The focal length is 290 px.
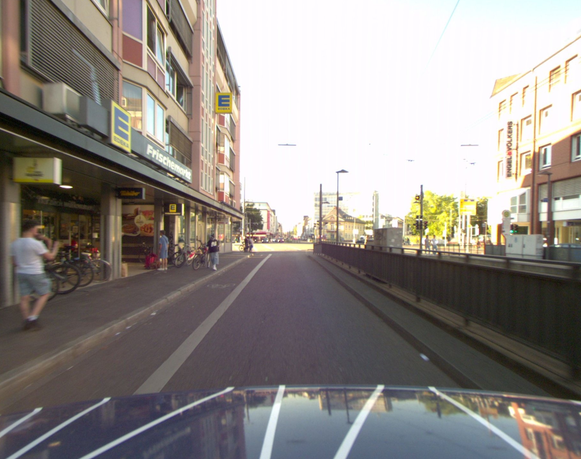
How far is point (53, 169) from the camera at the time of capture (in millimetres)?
5563

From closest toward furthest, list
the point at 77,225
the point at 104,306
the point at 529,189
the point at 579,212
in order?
the point at 104,306
the point at 77,225
the point at 579,212
the point at 529,189

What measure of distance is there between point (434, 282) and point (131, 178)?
806 cm

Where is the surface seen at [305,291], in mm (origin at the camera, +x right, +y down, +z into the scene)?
(386, 1872, 8708)

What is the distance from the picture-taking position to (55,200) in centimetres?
1036

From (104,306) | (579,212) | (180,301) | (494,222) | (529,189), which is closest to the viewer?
(104,306)

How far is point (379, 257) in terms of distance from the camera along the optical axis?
7.39 metres

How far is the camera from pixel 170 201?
44.9 ft

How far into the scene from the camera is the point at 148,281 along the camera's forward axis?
9.90 meters

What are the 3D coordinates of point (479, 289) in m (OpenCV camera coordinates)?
(2.25, 0.72, 3.55)

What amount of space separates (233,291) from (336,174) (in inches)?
332

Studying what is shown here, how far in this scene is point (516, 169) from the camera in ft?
95.9

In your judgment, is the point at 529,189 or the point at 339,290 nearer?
the point at 339,290

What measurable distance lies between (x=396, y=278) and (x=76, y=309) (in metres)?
6.86

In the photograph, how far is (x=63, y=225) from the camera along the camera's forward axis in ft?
45.0

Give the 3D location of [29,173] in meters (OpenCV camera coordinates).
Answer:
(-4.97, -1.06, 5.40)

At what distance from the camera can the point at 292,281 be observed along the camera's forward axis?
10.6 meters

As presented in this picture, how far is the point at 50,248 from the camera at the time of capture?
4.68 metres

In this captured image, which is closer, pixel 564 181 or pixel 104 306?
pixel 104 306

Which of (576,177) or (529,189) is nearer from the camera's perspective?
(576,177)

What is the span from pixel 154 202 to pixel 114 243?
368 cm

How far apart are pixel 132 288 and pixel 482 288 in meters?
8.77

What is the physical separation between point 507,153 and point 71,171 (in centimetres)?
3467
